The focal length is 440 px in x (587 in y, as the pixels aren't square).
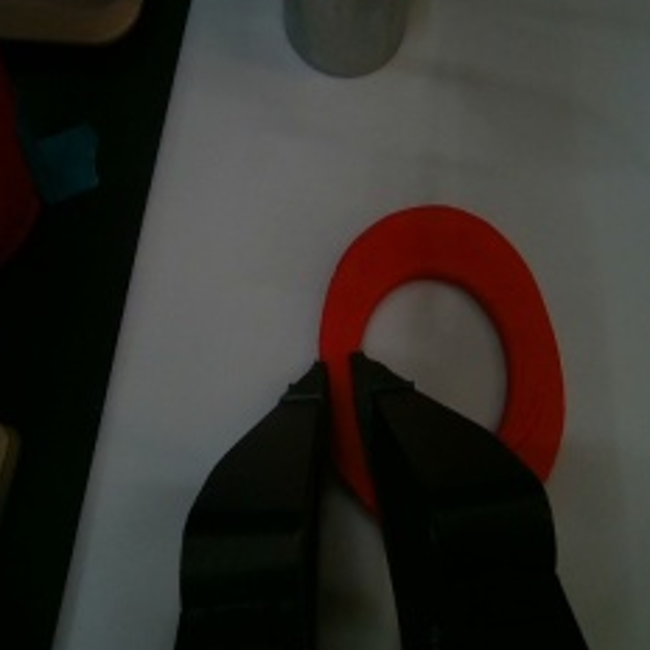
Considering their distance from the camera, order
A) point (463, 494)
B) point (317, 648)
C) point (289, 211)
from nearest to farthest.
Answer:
point (463, 494) → point (317, 648) → point (289, 211)

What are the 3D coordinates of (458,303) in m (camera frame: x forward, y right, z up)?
(0.147, 0.045, 0.005)

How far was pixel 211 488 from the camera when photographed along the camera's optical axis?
3.19 inches

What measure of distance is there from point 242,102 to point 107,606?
0.437 feet

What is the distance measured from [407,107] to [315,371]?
8.7 cm

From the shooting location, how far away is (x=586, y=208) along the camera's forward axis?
15.9 centimetres

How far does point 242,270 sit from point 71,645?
9.4cm

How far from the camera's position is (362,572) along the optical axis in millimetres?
124

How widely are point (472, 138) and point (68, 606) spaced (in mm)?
175

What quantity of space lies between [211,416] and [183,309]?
0.029 m

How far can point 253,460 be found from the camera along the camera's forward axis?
9.0 cm

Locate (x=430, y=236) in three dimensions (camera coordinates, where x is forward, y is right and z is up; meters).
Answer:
(0.147, 0.036, 0.022)

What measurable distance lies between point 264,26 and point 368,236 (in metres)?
0.083

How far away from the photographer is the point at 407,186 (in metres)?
0.158

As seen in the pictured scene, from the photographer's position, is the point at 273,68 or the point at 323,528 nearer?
the point at 323,528

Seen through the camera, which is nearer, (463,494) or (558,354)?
(463,494)

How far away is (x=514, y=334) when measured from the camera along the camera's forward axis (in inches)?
5.52

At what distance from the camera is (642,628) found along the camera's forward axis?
4.91 inches

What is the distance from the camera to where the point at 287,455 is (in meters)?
0.091

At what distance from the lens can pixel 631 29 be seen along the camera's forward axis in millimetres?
182

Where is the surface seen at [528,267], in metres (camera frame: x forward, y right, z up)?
(0.146, 0.069, 0.015)

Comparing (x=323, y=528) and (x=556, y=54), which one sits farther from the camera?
(x=556, y=54)

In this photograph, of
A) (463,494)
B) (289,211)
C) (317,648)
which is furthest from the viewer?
(289,211)
